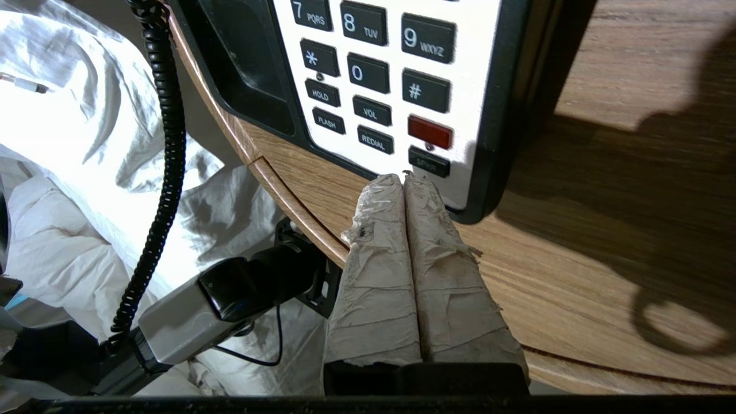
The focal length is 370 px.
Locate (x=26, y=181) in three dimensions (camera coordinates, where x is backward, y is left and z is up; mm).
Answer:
(-1277, 1158, 94)

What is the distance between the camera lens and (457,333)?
0.250ft

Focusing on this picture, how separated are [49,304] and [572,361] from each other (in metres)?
1.45

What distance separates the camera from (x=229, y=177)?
66.7 centimetres

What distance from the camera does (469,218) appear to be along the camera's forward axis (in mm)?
131

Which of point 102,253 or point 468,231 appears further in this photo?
point 102,253

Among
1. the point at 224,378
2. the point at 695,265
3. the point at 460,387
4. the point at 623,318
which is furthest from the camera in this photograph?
the point at 224,378

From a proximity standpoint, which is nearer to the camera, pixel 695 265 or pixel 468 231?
pixel 695 265

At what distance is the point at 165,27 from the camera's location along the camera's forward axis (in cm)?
20.8

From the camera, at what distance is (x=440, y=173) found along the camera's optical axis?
0.12m

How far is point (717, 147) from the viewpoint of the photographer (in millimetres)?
99

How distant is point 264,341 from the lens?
0.79 metres

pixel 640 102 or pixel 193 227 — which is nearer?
pixel 640 102

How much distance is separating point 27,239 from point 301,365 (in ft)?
3.23

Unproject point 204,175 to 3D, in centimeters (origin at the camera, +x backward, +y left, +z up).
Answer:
(-56.5, 24.1, 5.0)

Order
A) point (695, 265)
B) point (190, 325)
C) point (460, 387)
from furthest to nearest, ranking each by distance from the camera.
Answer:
point (190, 325), point (695, 265), point (460, 387)

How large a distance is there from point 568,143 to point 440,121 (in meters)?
0.05

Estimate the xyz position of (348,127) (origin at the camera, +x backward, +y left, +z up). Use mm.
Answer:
(-134, 5, 29)

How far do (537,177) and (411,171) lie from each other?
0.05m

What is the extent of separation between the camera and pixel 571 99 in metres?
0.11

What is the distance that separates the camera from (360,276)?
0.287ft

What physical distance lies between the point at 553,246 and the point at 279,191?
0.17m

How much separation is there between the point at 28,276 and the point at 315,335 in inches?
35.80
